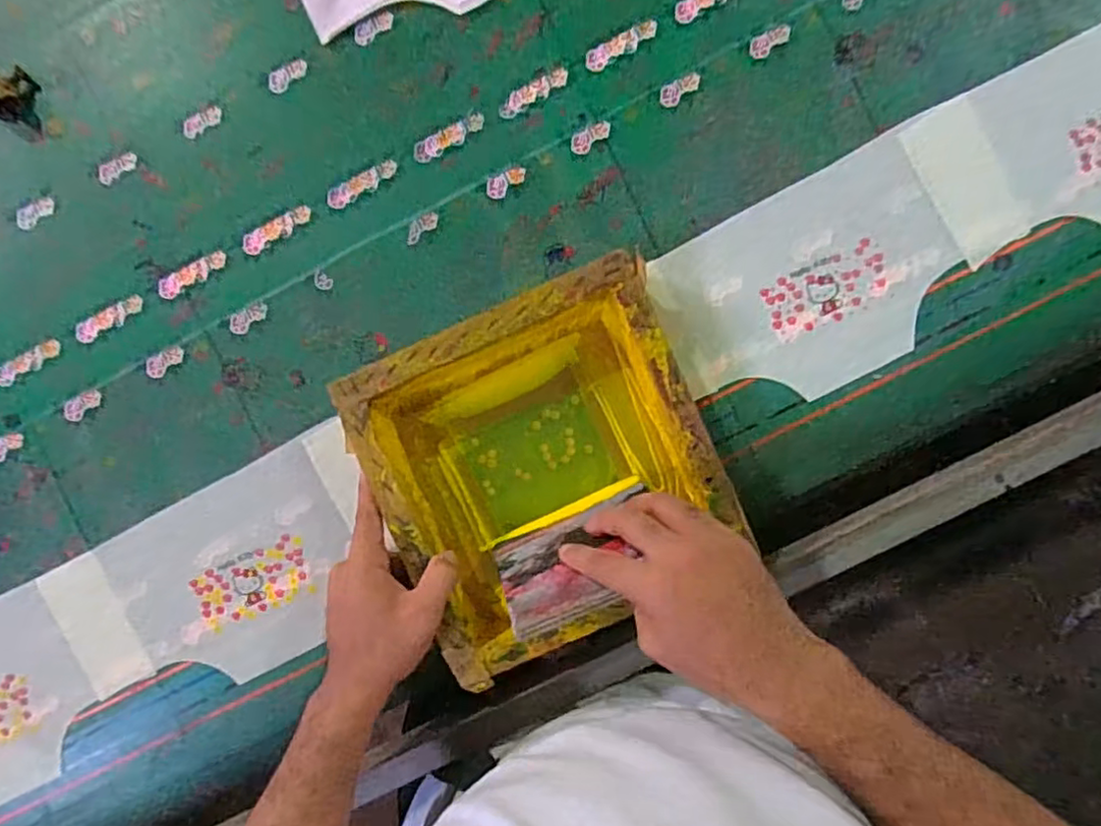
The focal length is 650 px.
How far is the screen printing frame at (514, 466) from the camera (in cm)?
49.4
